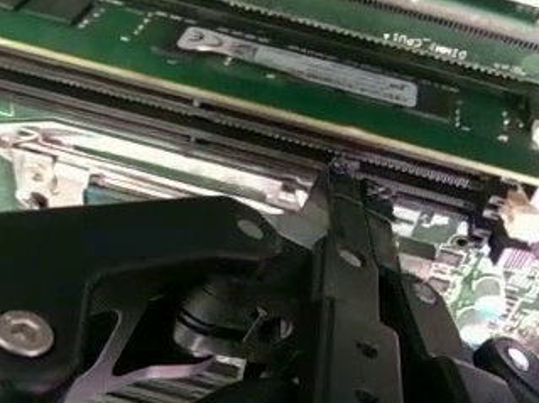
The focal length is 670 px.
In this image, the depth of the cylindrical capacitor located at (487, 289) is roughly 17.9cm.
